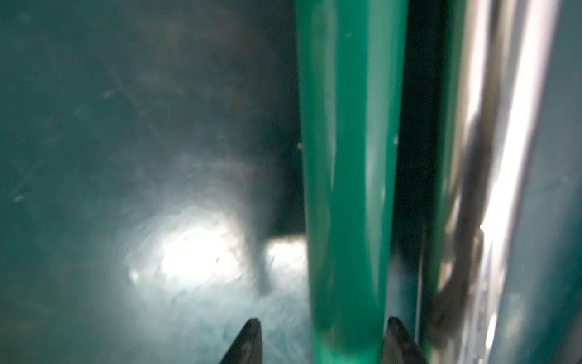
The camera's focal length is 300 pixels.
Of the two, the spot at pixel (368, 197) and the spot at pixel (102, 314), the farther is the spot at pixel (102, 314).
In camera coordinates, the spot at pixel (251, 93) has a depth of 8.1 cm.
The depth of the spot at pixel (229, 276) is 10.5 cm.
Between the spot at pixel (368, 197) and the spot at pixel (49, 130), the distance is 8.4 cm.
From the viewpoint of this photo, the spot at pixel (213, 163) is 8.9 cm away.
